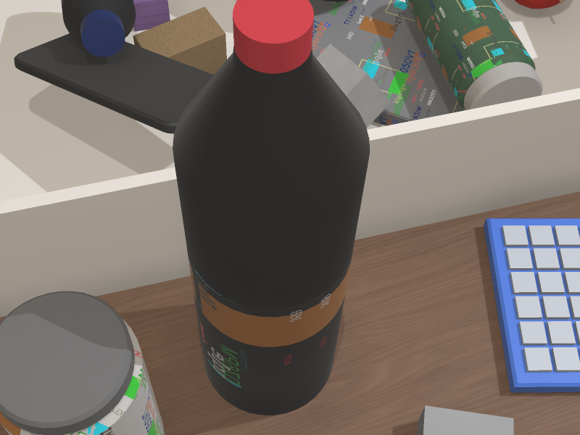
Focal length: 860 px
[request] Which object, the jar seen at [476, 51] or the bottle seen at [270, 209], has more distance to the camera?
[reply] jar
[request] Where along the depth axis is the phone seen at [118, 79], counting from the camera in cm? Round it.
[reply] 60
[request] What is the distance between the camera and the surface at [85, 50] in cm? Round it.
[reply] 63
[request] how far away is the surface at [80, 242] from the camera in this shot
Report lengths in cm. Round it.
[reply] 54
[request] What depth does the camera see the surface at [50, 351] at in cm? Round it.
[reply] 42
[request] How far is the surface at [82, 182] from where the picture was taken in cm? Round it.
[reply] 65
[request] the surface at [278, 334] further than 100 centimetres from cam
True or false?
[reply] false
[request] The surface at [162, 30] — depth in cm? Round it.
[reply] 66
